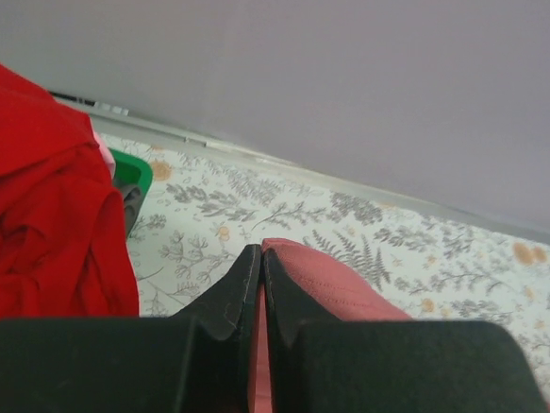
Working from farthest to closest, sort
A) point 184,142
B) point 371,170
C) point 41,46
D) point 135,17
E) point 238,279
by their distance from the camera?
point 371,170 → point 184,142 → point 41,46 → point 135,17 → point 238,279

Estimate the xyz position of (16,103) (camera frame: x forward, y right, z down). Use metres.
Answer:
(0.240, -0.173, -0.069)

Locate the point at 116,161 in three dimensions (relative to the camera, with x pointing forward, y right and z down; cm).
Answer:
(35.1, -15.2, -4.3)

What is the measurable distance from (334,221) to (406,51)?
0.712 feet

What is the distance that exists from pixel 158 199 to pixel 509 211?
0.550m

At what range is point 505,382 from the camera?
31 mm

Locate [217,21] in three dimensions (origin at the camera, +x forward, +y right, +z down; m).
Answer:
(0.352, -0.055, -0.176)

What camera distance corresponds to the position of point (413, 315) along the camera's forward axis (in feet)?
1.530

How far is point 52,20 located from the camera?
35.9 centimetres

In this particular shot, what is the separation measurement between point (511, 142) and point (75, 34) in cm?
52.3

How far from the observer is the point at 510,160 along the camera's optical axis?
502mm

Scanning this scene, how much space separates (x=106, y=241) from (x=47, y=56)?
26.2 cm

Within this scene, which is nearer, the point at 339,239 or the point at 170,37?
the point at 170,37

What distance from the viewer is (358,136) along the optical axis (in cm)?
48.0

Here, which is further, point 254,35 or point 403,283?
point 403,283

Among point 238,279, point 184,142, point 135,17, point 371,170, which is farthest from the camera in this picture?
point 371,170

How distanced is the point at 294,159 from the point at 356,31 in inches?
8.06

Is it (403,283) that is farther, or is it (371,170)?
(371,170)

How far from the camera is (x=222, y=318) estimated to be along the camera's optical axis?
0.078 meters

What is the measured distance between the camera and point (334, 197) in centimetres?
50.9

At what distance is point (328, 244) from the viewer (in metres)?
0.470

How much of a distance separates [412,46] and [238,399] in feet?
1.257

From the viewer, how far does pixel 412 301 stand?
0.476 m
